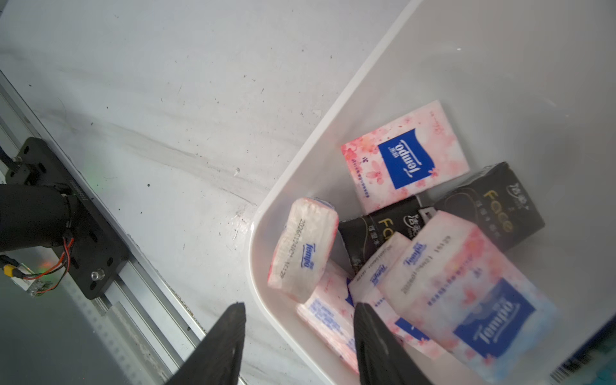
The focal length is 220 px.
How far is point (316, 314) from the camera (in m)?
0.14
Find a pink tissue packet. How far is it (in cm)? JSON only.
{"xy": [407, 157], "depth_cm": 15.3}
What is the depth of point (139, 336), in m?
0.23
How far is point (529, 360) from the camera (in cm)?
10.9
